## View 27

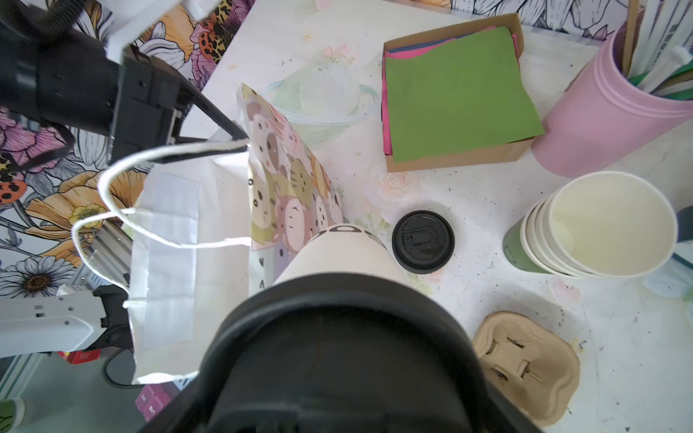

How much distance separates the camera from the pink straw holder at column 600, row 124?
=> 27.1 cm
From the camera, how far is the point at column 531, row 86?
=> 40.3 cm
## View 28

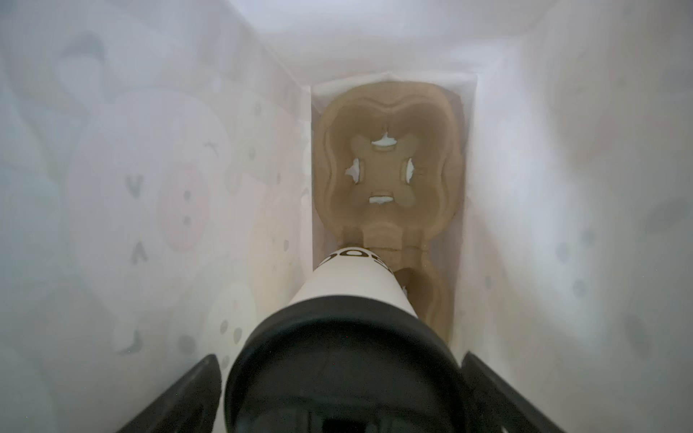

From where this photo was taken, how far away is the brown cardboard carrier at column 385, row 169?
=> 20.0 cm
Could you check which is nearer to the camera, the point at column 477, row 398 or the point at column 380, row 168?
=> the point at column 477, row 398
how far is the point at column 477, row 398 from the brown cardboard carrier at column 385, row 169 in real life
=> 15.5 cm
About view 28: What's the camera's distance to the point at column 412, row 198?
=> 19.8 cm
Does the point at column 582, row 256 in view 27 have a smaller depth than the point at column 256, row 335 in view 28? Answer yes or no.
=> no
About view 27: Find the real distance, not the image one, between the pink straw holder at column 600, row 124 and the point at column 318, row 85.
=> 45.0 cm
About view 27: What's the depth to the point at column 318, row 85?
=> 51.4 cm
